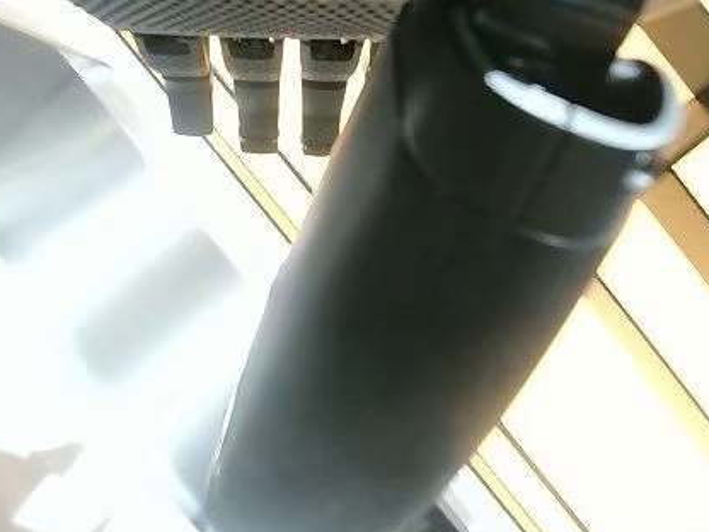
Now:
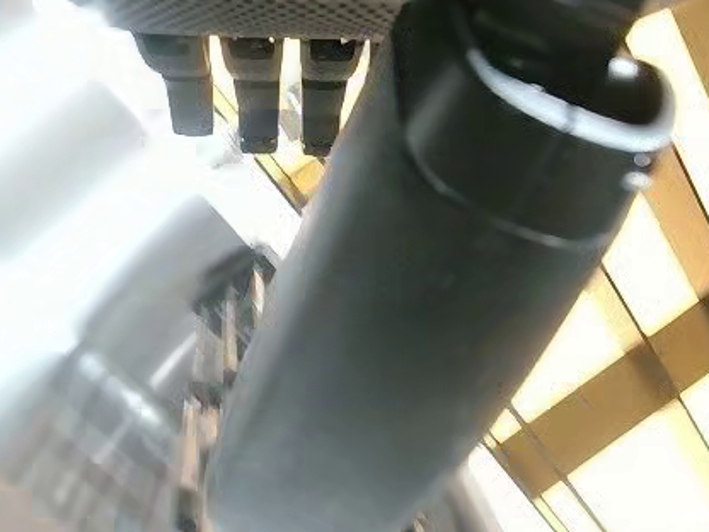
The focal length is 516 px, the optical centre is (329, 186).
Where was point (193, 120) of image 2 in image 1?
on the gripper
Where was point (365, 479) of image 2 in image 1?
on the gripper
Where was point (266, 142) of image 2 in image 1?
on the gripper
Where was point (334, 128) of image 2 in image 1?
on the gripper
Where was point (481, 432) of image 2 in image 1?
on the gripper
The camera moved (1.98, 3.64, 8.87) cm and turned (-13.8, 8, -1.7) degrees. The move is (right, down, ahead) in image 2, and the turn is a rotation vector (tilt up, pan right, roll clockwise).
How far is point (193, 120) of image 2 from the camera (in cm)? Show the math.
Same point in image 1: it moves with the camera, so can't triangulate
Depth ≈ 15.6 cm
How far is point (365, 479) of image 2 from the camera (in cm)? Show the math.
Same point in image 1: it moves with the camera, so can't triangulate
Depth ≈ 7.2 cm
